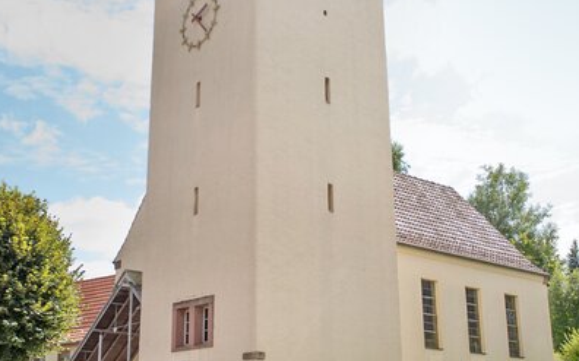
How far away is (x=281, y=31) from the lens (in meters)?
24.7

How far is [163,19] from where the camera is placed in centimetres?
2840

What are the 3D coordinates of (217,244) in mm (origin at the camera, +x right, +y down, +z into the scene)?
(-2072, 1841, 23501)

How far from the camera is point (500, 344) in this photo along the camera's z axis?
30633mm

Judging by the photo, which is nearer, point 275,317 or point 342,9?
point 275,317

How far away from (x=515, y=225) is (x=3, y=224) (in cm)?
4037

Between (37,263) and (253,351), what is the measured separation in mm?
8373

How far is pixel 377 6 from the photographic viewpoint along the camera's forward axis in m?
28.2

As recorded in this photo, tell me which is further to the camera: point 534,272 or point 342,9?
point 534,272

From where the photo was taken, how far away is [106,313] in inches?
1093

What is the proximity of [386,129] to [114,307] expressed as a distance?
1103 cm

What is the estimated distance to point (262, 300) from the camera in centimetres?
2176

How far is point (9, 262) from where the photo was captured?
25043 millimetres

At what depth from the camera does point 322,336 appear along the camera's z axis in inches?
902

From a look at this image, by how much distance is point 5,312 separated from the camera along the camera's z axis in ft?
78.9

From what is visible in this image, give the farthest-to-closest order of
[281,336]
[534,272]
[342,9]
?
[534,272] → [342,9] → [281,336]

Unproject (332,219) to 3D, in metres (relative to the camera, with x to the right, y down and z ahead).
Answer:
(1.28, 1.17, 24.30)

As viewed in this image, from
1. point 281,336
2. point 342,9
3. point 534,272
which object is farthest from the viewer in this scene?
point 534,272

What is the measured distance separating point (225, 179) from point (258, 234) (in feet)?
7.82

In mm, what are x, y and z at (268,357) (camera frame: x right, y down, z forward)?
(-554, 4619, 21483)

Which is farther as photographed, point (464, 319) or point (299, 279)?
point (464, 319)

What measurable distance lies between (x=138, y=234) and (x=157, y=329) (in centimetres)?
1001

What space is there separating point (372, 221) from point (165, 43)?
933 cm
